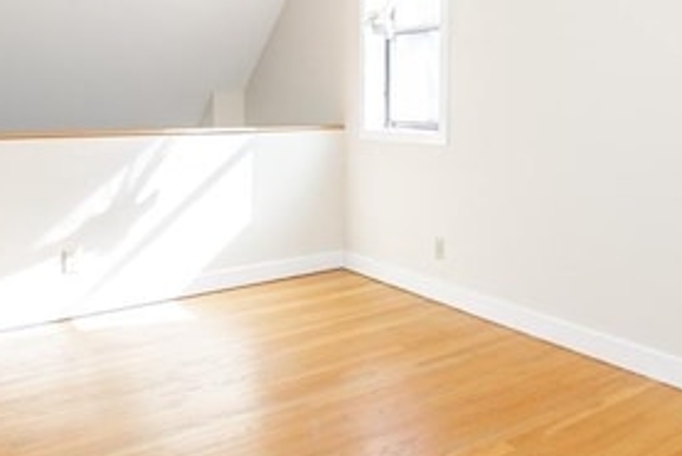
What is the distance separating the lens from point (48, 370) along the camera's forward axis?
3269mm

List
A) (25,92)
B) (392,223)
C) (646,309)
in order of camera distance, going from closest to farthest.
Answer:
(646,309)
(392,223)
(25,92)

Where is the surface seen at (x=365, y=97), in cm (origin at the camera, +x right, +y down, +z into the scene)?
(17, -82, 441)

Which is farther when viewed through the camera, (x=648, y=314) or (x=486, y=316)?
(x=486, y=316)

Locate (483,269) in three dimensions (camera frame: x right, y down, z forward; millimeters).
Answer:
(724, 202, 3538)

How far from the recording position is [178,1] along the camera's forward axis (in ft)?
16.4

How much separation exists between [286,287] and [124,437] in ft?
5.93

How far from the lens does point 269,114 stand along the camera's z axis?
5725 mm

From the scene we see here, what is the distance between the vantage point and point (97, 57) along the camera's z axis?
5313 millimetres

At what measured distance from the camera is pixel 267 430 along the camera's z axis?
2.56m

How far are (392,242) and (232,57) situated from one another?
2363mm

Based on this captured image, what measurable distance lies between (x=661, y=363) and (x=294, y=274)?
7.90 ft

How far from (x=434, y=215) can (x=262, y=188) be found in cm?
110

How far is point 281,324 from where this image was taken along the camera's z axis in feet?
12.0

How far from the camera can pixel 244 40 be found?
558 centimetres

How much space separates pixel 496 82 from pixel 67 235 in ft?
7.37

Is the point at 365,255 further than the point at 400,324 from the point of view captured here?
Yes

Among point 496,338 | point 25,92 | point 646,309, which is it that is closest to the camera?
point 646,309

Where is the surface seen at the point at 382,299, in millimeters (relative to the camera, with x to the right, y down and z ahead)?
(254, 372, 3984)

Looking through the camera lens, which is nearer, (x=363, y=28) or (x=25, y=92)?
(x=363, y=28)

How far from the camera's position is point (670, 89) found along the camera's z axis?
246 centimetres

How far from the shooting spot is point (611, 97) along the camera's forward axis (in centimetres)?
270

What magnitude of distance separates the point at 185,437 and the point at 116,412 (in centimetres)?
37
